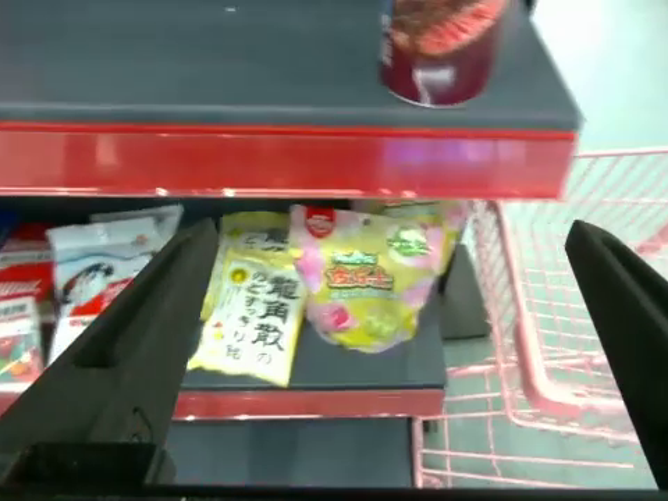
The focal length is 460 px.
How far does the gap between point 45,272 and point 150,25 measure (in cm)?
46.4

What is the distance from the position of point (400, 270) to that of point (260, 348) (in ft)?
0.712

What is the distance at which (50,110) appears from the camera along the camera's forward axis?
0.816 ft

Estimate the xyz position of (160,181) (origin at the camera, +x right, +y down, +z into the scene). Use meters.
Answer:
(-0.098, -0.039, 0.261)

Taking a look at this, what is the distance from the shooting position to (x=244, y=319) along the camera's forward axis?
614 millimetres

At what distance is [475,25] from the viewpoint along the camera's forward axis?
217 millimetres

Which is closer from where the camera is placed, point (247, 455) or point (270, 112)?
point (270, 112)

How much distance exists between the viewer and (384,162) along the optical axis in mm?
256

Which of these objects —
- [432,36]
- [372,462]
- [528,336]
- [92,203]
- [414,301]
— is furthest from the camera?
[372,462]

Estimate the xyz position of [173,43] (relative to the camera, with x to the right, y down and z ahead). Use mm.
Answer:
(-103, -133, 296)

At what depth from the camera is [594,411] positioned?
0.366 m

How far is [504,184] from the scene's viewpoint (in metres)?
0.263

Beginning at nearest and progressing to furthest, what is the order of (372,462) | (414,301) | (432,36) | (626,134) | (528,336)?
1. (432,36)
2. (528,336)
3. (414,301)
4. (372,462)
5. (626,134)

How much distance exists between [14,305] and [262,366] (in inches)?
13.24

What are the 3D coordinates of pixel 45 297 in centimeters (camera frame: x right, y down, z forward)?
(-38.6, 6.3, 62.5)

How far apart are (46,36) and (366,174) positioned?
23.1 cm

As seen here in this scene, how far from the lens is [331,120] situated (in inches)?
9.75

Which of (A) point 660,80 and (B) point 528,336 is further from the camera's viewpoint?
(A) point 660,80

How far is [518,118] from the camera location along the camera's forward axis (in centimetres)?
24.6

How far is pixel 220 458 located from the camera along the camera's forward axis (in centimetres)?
91.2

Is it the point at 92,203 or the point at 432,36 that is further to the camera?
the point at 92,203

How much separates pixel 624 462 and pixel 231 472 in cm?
86.3

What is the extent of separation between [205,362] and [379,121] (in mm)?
444
